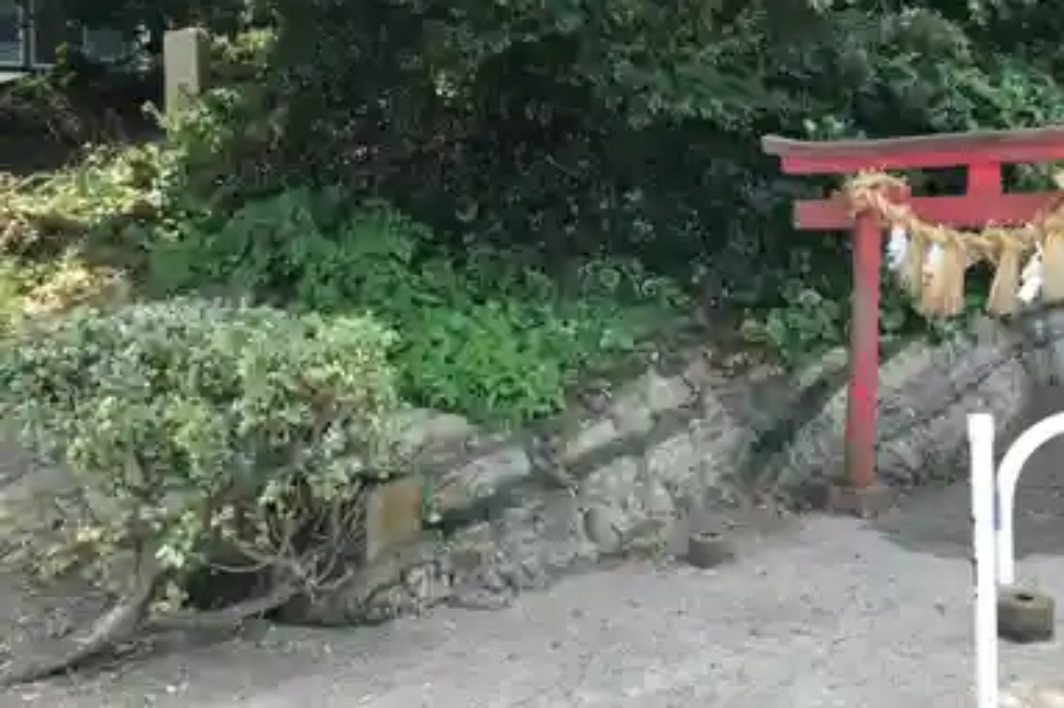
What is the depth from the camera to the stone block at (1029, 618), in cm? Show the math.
Edges: (997, 614), (1054, 614)
Real size across the line of sight ≈ 22.4 cm
Size in pixels = 1054 − 997 = 57 px
Focal length ≈ 1280 px
Depth = focal length × real size / size in pixels = 1280 × 22.4 / 57 = 503.0 cm
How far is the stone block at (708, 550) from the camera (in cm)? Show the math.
Edges: (684, 556), (733, 556)
Real size across the line of sight ≈ 23.4 cm
Size in pixels = 733 − 684 = 49 px
Depth = focal length × real size / size in pixels = 1280 × 23.4 / 49 = 611.3 cm
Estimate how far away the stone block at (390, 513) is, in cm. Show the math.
Edges: (393, 477), (393, 555)
Real size across the line of sight ≈ 31.9 cm
Size in pixels = 555 − 477 = 78 px
Depth = focal length × real size / size in pixels = 1280 × 31.9 / 78 = 523.5 cm
